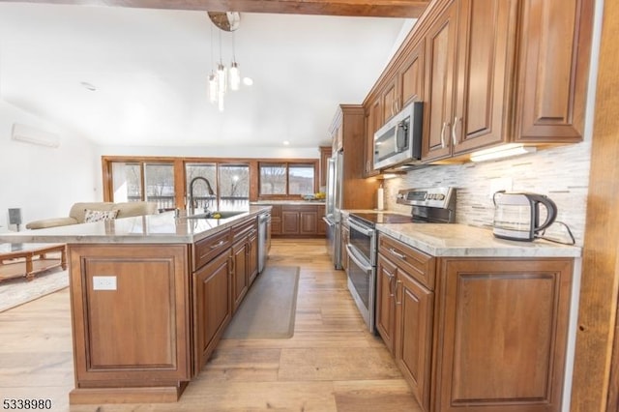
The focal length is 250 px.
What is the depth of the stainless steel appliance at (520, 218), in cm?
118.0
